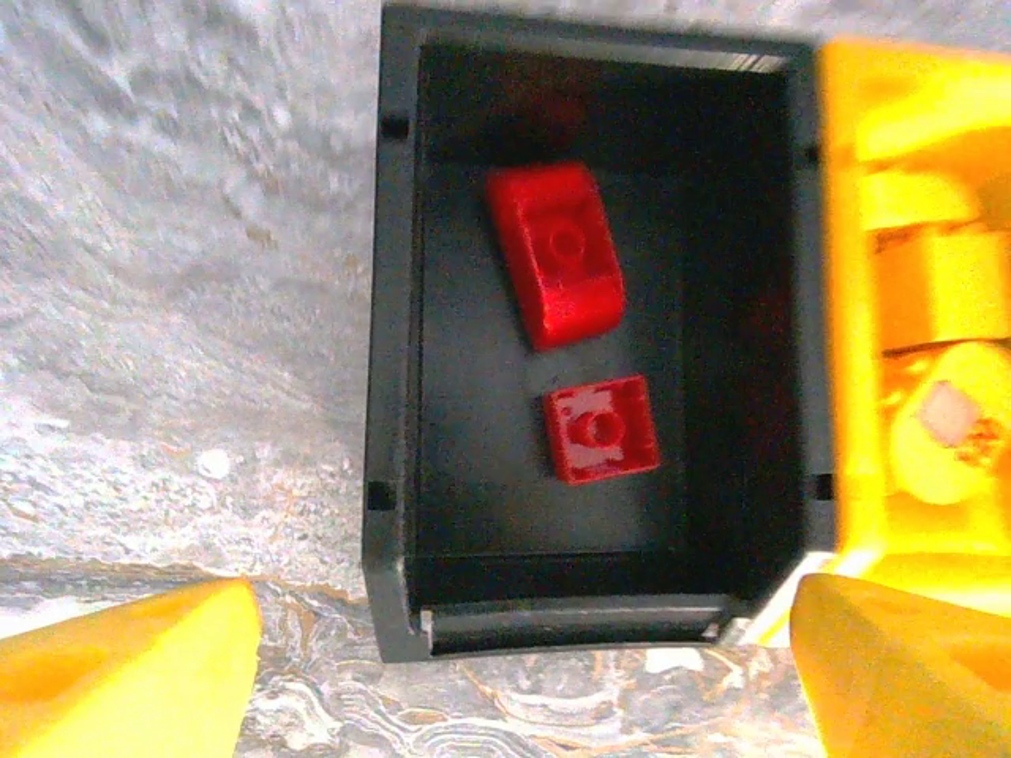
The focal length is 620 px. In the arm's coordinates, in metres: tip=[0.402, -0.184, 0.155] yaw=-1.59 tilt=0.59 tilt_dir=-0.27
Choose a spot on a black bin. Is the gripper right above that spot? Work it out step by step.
Black bin: pixel (387, 316)
Spot straight below the gripper: (462, 524)
Error right in the image ≈ -0.023 m
Error up in the image ≈ 0.057 m
Image right, in the arm's axes = (cos(yaw), sin(yaw)) = (cos(-1.59), sin(-1.59)) = (-0.019, -1.000)
Image up, in the arm's axes = (-sin(yaw), cos(yaw)) = (1.000, -0.019)
Move = error right × image right + error up × image up = -0.023 × (-0.019, -1.000) + 0.057 × (1.000, -0.019) = (0.057, 0.022) m
Goal = tip + move = (0.402, -0.184) + (0.057, 0.022) = (0.459, -0.162) m
Distance to move = √(0.057² + 0.022²) = 0.061 m
Lined up (within 0.02 m)? 0.061 ≥ 0.02, so no
